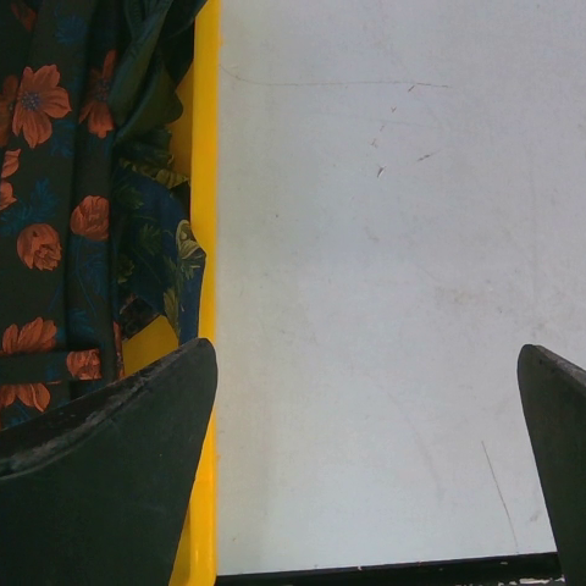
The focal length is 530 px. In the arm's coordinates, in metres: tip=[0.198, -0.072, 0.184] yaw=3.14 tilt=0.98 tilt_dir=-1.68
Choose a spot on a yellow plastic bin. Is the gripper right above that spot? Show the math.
Yellow plastic bin: pixel (153, 342)
Going straight down, the gripper lands at: (321, 349)
Error right in the picture ≈ -0.099 m
Error up in the picture ≈ 0.005 m
Picture right, in the arm's axes = (cos(yaw), sin(yaw)) = (cos(3.14), sin(3.14)) = (-1.000, 0.002)
Picture up, in the arm's axes = (-sin(yaw), cos(yaw)) = (-0.002, -1.000)
Move = error right × picture right + error up × picture up = -0.099 × (-1.000, 0.002) + 0.005 × (-0.002, -1.000) = (0.099, -0.005) m
Target = tip + move = (0.198, -0.072) + (0.099, -0.005) = (0.297, -0.077) m
Length of the move = √(0.099² + (-0.005)²) = 0.099 m
Lined up (within 0.02 m)? 0.099 ≥ 0.02, so no
